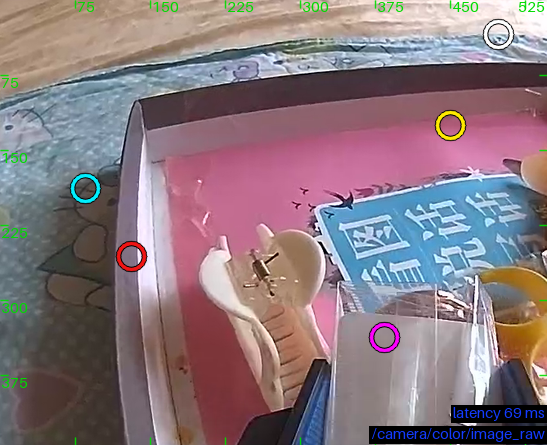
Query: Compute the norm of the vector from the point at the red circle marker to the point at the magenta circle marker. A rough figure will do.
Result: about 105 millimetres
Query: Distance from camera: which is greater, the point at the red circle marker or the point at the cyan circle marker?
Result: the point at the cyan circle marker
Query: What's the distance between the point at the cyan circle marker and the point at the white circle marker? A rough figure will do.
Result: about 361 millimetres
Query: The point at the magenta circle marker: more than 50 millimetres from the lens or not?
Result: yep
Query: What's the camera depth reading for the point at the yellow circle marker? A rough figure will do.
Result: about 283 millimetres
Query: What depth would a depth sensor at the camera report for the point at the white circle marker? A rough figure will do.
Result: about 398 millimetres
